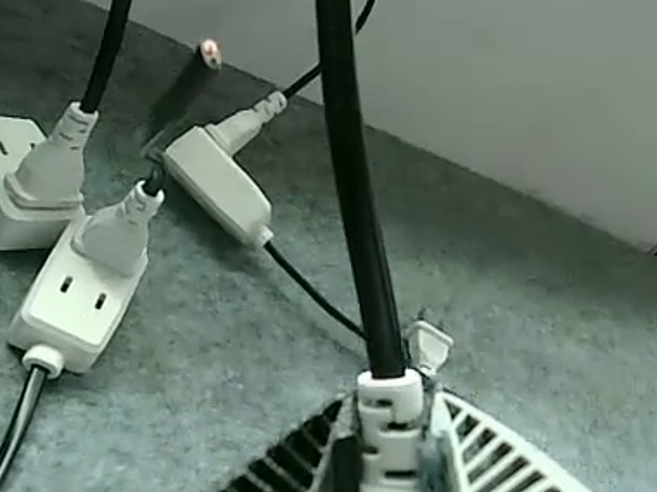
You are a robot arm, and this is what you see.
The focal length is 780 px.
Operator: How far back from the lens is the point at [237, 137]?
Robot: 35.1cm
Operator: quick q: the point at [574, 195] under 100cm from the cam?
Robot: Yes
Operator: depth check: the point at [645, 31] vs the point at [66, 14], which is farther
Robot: The point at [645, 31]
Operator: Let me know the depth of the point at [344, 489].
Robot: 11.5cm
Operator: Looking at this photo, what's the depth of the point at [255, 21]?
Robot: 43.3cm
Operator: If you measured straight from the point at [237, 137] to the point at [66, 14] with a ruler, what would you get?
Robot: 11.8cm
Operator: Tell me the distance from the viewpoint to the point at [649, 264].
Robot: 63.9cm
